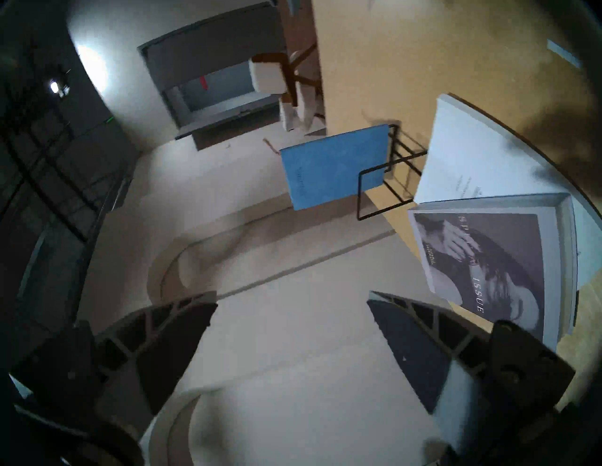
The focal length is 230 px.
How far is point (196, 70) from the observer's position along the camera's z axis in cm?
319.6

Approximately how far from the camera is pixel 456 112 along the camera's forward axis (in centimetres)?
26.4

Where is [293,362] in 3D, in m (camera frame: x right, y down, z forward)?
(-0.013, 0.745, 1.254)

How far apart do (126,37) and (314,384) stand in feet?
15.156

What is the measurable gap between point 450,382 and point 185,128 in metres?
4.153

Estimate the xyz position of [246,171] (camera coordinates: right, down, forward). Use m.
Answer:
(-0.520, -0.633, 2.380)

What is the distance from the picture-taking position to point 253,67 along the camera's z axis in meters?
2.096

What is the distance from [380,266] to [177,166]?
3.156m

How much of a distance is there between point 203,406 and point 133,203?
2289 millimetres

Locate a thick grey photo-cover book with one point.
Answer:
(508, 260)

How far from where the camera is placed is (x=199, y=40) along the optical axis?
9.395 ft

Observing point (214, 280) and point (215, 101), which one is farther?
point (215, 101)

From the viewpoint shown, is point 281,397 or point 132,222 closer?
point 281,397

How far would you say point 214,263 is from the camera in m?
1.949

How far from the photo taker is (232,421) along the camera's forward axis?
46.52 inches

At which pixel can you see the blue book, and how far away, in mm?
[332, 166], 453 mm

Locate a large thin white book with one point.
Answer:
[472, 153]

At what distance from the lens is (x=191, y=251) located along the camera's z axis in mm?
2088

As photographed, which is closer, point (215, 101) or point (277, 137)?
point (277, 137)

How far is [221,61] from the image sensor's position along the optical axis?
320.1 centimetres
